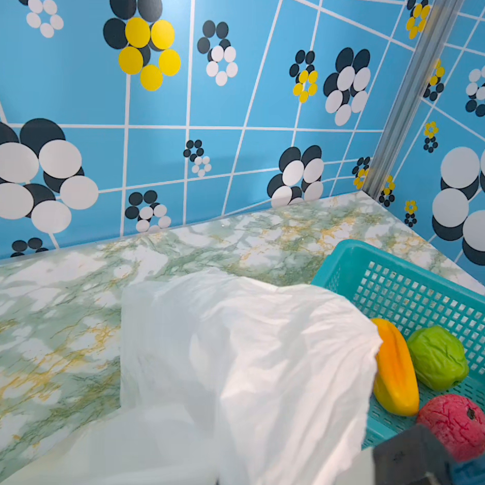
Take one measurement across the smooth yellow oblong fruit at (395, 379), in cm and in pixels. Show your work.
Physical size: about 10.6 cm
Opposite edges: (395, 327), (396, 413)
Size in the image = sqrt((396 - 395)^2 + (413 - 327)^2) = 86 px
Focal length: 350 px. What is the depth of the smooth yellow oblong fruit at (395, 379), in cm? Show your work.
Distance from the camera = focal length * physical size / size in the image = 350 * 10.6 / 86 = 43.1 cm
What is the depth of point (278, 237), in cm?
66.0
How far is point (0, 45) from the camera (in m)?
0.40
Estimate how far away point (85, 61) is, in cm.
44.9
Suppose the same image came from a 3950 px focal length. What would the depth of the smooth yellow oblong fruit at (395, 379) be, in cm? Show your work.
Distance from the camera = focal length * physical size / size in the image = 3950 * 10.6 / 86 = 486.9 cm
